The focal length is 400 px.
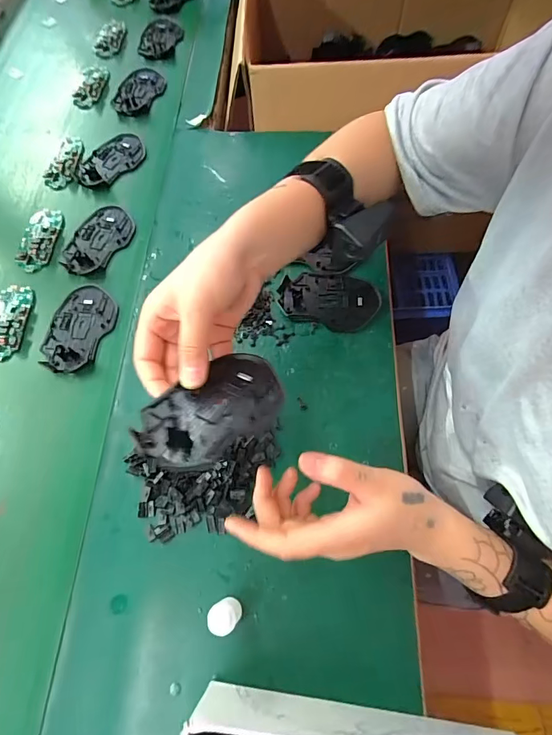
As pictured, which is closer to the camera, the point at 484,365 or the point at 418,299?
the point at 484,365

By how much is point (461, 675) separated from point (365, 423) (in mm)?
891

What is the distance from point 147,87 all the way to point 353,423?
0.65m

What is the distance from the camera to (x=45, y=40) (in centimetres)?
72.9

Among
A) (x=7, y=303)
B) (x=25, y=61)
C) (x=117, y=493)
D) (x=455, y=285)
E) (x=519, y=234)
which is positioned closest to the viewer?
(x=519, y=234)

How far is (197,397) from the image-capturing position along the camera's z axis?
0.28m

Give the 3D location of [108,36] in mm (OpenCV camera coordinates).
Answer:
(-304, -601, 719)

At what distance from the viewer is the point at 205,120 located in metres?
0.61

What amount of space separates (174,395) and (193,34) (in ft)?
2.79

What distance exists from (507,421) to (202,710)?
1.005 ft

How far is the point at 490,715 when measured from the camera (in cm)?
87.9

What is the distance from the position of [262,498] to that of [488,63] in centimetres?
35.9

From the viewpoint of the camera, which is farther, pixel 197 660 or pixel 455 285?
pixel 455 285

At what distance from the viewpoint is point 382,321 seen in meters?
0.45

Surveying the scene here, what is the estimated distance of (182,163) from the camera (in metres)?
0.58

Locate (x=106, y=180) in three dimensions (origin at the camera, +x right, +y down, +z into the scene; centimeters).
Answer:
(-24.3, -26.8, 56.9)

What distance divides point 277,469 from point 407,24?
953 mm

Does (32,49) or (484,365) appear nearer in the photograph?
(484,365)

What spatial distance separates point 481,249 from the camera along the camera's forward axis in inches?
13.83

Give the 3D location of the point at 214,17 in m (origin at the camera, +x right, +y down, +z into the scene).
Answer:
(-0.130, -0.736, 0.833)

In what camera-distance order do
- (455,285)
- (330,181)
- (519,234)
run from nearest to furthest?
(519,234)
(330,181)
(455,285)

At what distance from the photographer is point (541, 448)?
287 mm

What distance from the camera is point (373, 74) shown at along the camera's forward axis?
554 mm
